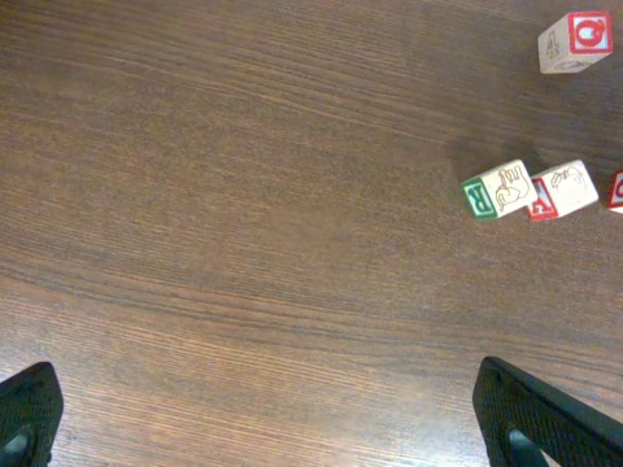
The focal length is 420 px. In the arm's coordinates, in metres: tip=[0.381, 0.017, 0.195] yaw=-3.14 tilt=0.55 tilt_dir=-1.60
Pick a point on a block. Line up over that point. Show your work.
Block: at (576, 40)
Where the gripper would land: (263, 307)
Gap right in the picture ≈ 0.213 m
Gap up in the picture ≈ 0.185 m
Picture right, in the arm's axes = (cos(yaw), sin(yaw)) = (cos(-3.14), sin(-3.14)) = (-1.000, -0.002)
Picture up, in the arm's axes = (-sin(yaw), cos(yaw)) = (0.002, -1.000)
Move = gap right × picture right + gap up × picture up = 0.213 × (-1.000, -0.002) + 0.185 × (0.002, -1.000) = (-0.213, -0.185) m
Target = tip + move = (0.381, 0.017) + (-0.213, -0.185) = (0.168, -0.168) m
Distance to move = √((-0.213)² + (-0.185)²) = 0.282 m
Already lined up (within 0.02 m)? 0.282 ≥ 0.02, so no
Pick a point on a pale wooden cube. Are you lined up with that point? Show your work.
Pale wooden cube: at (562, 183)
Where the gripper would land: (263, 307)
Gap right in the picture ≈ 0.200 m
Gap up in the picture ≈ 0.086 m
Picture right, in the arm's axes = (cos(yaw), sin(yaw)) = (cos(-3.14), sin(-3.14)) = (-1.000, -0.002)
Picture up, in the arm's axes = (-sin(yaw), cos(yaw)) = (0.002, -1.000)
Move = gap right × picture right + gap up × picture up = 0.200 × (-1.000, -0.002) + 0.086 × (0.002, -1.000) = (-0.200, -0.086) m
Target = tip + move = (0.381, 0.017) + (-0.200, -0.086) = (0.181, -0.069) m
Distance to move = √((-0.200)² + (-0.086)²) = 0.218 m
Lined up (within 0.02 m)? 0.218 ≥ 0.02, so no
